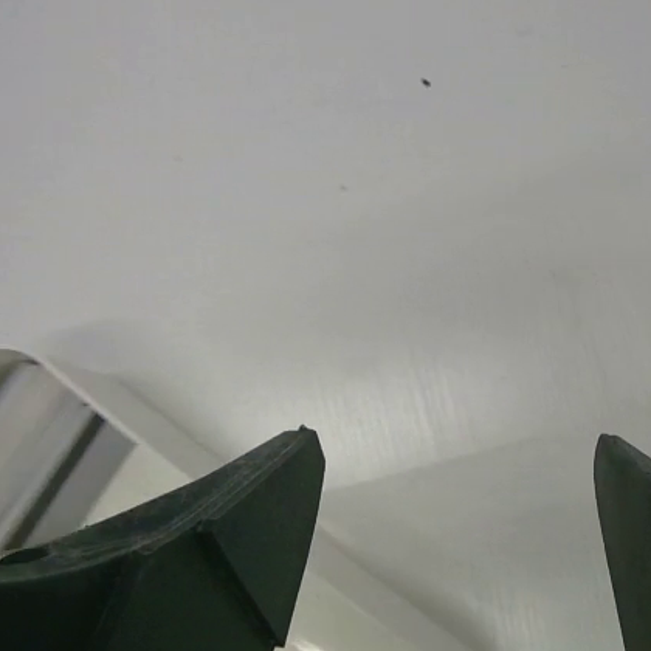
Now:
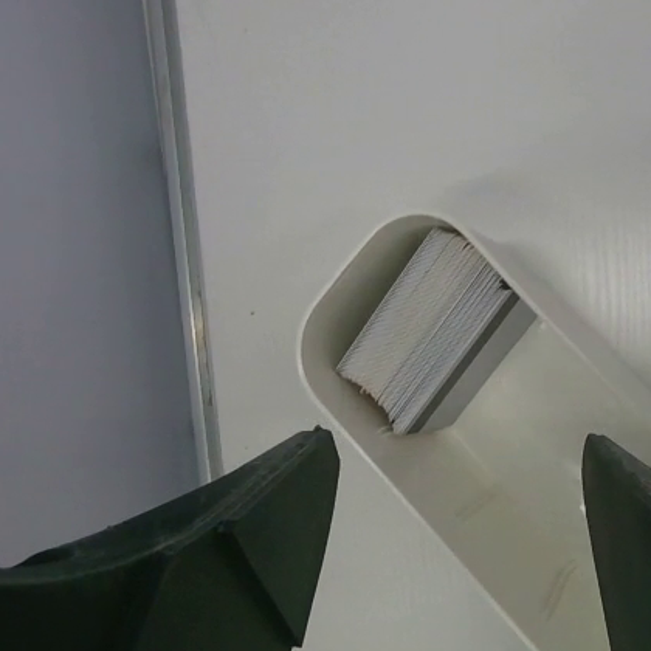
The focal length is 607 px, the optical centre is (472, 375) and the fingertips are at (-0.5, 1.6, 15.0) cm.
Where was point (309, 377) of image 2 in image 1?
out of view
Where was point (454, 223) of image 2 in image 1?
[35, 356]
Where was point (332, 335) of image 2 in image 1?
out of view
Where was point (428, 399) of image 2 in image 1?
[18, 517]
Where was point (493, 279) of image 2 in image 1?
[75, 409]
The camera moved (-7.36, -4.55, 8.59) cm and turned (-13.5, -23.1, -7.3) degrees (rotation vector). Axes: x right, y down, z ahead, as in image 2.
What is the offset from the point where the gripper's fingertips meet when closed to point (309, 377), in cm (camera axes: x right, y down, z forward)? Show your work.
Match in image 1: out of view, so can't triangulate
Depth ~ 27.6 cm
Right of the camera = (x - centre x) * depth / focal length = (309 - 472) * 27.6 / 607 = -7.4 cm
Down from the camera = (y - centre y) * depth / focal length = (377 - 375) * 27.6 / 607 = 0.1 cm
Offset = (right, down, depth) - fingertips = (-7.4, 0.1, 27.6) - (-0.5, 1.6, 15.0) = (-6.9, -1.5, 12.6) cm
Would the fingertips close on that exact spot? no
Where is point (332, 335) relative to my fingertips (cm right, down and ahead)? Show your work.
Match in image 1: out of view, so can't triangulate
Depth ~ 28.8 cm
Right of the camera = (x - centre x) * depth / focal length = (332 - 472) * 28.8 / 607 = -6.6 cm
Down from the camera = (y - centre y) * depth / focal length = (335 - 375) * 28.8 / 607 = -1.9 cm
Offset = (right, down, depth) - fingertips = (-6.6, -1.9, 28.8) - (-0.5, 1.6, 15.0) = (-6.1, -3.5, 13.8) cm
Would the fingertips close on that exact spot? no
